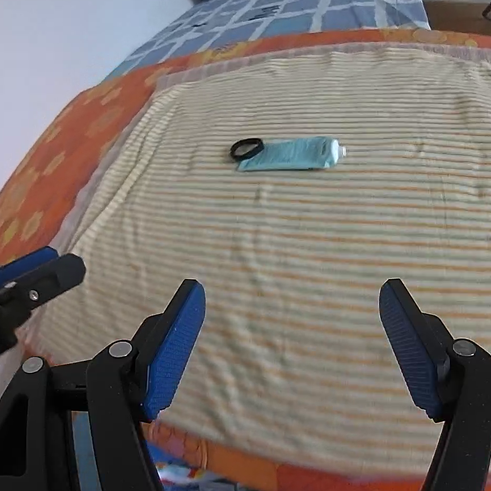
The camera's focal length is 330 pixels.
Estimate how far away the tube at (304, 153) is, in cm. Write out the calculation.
Physical size: about 9.4 cm
Endpoints: (252, 157), (345, 150)
Apparent size = sqrt((345 - 252)^2 + (157 - 150)^2) = 93 px
Depth = focal length * physical size / apparent size = 330 * 9.4 / 93 = 33.4 cm
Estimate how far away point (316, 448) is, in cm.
16.0
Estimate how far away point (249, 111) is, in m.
0.395
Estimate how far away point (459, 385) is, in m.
0.060
